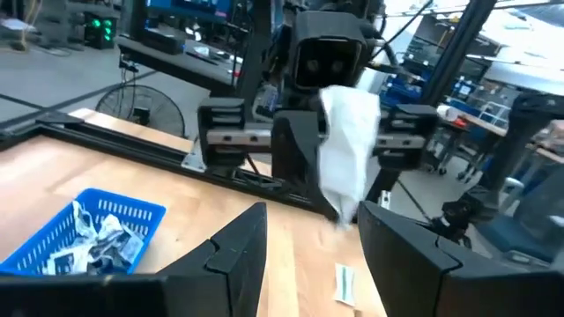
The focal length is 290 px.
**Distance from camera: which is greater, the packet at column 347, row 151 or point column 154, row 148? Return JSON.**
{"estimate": "point column 154, row 148"}

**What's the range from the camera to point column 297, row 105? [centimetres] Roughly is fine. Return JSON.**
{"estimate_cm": 22}

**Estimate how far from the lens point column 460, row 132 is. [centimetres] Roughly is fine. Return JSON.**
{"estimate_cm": 432}

